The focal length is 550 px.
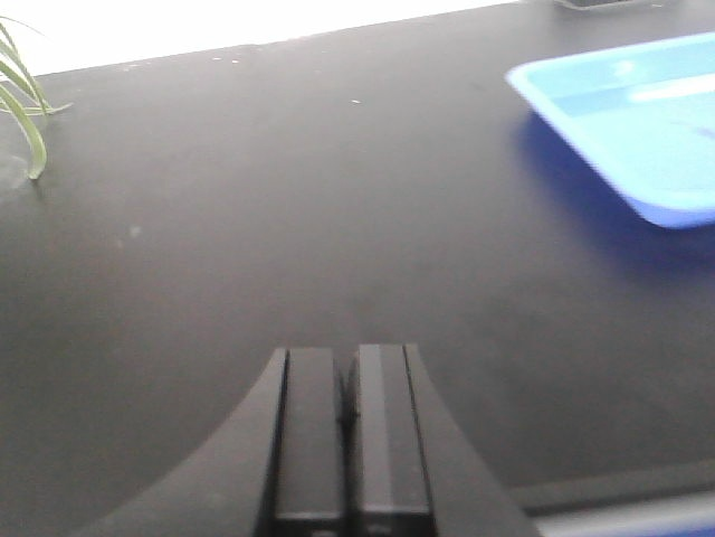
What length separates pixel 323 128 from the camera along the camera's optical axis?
53.8 centimetres

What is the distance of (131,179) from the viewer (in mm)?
502

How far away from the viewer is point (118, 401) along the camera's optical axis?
0.291 m

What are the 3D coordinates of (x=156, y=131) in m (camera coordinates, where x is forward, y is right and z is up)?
(0.588, -0.203, 0.121)

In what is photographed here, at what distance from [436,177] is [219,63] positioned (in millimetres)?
447

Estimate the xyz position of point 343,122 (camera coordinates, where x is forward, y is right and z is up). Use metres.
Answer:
(0.541, -0.004, 0.121)

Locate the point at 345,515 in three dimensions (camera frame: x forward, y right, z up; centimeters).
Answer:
(7.4, 0.0, -3.6)

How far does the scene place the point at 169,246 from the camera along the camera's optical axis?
1.325ft

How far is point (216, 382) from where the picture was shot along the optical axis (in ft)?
0.958

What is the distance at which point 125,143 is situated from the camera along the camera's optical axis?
22.55 inches

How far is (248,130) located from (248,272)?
237 mm

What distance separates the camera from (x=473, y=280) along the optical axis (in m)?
0.328

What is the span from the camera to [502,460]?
23.5 cm

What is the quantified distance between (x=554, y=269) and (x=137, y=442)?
0.245 meters

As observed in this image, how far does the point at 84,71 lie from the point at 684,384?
0.828 m

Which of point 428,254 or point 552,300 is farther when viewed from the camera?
point 428,254

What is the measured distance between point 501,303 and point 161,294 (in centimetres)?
21.3

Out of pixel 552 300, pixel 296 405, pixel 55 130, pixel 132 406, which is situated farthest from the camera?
pixel 55 130

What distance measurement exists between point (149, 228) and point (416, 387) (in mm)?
372

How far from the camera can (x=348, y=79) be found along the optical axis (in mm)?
639

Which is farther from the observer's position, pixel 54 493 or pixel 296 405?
pixel 54 493

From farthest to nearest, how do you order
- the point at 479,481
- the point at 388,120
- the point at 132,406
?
1. the point at 388,120
2. the point at 132,406
3. the point at 479,481

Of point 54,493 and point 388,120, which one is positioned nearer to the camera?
point 54,493
